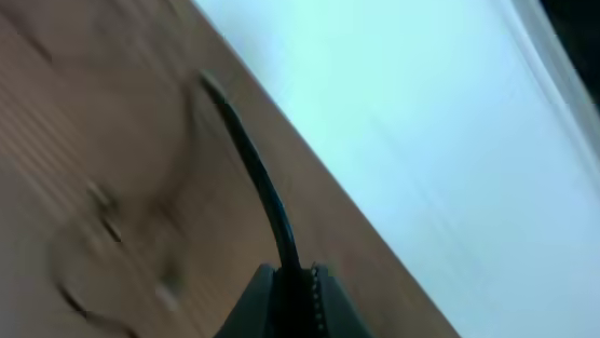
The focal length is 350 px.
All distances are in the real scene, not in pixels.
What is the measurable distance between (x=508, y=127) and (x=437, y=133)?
0.293ft

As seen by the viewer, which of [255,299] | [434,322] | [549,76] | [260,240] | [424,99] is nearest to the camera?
[255,299]

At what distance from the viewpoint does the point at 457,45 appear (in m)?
0.415

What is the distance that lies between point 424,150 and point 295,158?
0.212 m

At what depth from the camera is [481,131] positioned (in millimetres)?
472

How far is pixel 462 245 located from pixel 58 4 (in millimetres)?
709

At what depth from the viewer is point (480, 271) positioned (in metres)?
0.664

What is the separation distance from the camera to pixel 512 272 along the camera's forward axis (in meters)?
0.628

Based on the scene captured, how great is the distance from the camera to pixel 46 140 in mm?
373

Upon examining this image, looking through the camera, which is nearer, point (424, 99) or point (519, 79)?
point (519, 79)

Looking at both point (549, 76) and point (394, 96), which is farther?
point (394, 96)

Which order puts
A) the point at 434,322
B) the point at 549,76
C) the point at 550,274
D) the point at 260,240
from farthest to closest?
the point at 434,322 → the point at 550,274 → the point at 260,240 → the point at 549,76

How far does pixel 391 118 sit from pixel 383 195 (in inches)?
6.88

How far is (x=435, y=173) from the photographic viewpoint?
0.556 meters

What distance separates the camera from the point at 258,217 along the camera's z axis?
1.762ft

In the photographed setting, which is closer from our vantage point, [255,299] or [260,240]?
[255,299]

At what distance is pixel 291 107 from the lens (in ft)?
1.961

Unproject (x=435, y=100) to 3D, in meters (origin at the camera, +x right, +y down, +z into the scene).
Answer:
(0.183, -0.092, 0.473)

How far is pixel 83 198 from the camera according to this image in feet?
1.267

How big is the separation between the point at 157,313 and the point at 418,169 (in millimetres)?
425

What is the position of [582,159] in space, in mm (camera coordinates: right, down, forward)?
(357, -12, 443)

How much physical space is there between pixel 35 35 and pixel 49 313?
0.987ft

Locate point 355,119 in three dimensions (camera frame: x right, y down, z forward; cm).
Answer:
(8.7, -7.9, 55.4)
